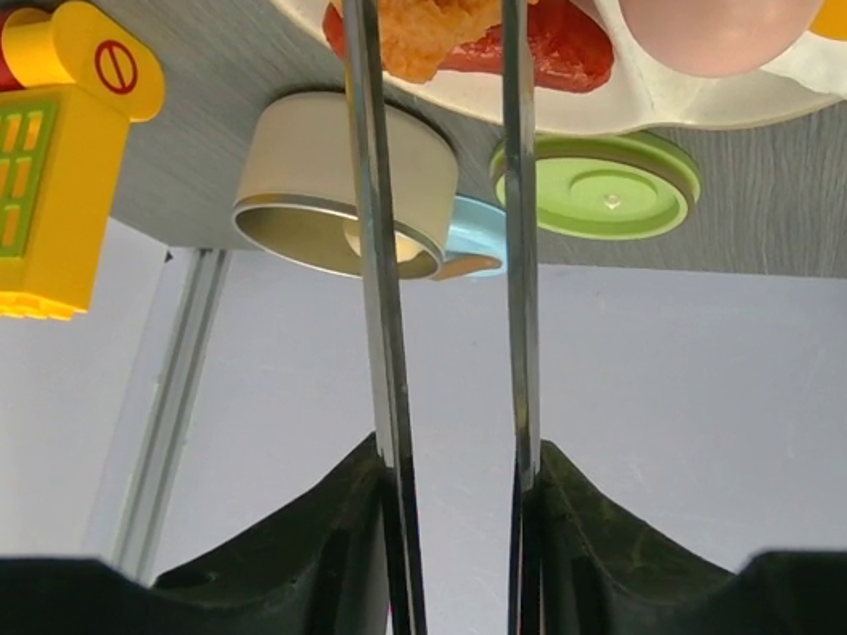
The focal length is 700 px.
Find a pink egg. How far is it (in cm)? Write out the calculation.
Pixel: (722, 7)
Edge pixels: (624, 19), (812, 19)
Size in pixels = 812 − 624 = 188 px
Real size ≈ 4.2 cm
Distance = focal length × real size / size in pixels = 700 × 4.2 / 188 = 15.6 cm
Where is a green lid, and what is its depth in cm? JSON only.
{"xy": [601, 184], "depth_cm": 36.7}
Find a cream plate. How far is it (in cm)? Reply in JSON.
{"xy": [690, 114], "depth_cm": 24.8}
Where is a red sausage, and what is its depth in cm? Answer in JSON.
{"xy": [569, 53], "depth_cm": 22.2}
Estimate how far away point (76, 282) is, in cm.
31.0
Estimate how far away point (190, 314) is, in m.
0.759
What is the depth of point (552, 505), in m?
0.095
